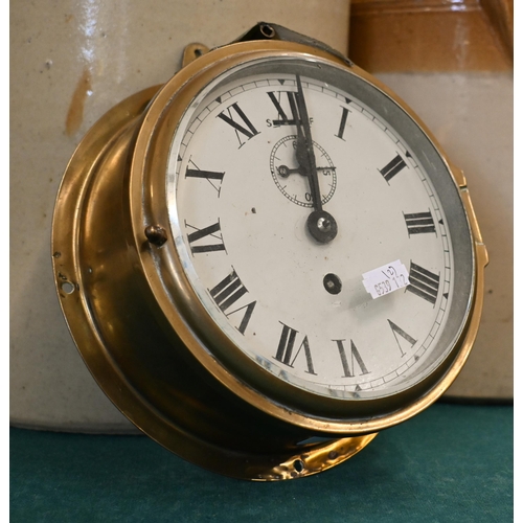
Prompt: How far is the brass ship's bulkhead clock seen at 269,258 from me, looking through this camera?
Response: I'd say 47.2 cm.

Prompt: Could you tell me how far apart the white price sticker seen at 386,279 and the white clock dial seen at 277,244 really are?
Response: That's roughly 6.3 cm.

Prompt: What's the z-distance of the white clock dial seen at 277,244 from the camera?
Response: 47.7 cm.

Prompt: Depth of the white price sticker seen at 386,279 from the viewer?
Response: That's 49.9 cm.

